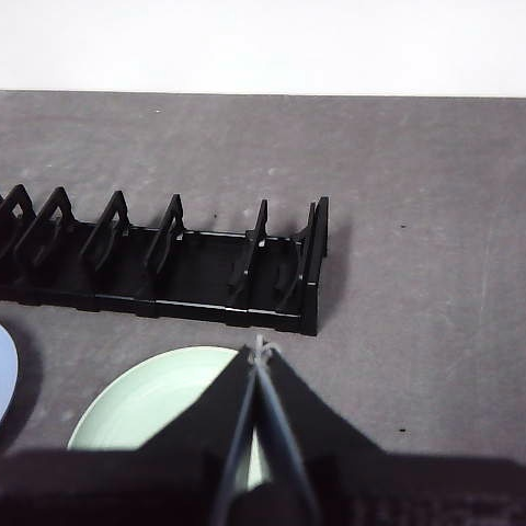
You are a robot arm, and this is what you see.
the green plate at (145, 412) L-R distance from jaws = 10.4 cm left
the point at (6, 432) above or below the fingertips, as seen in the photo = below
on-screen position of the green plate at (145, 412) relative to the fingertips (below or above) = below
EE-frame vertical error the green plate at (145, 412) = 21.5 cm down
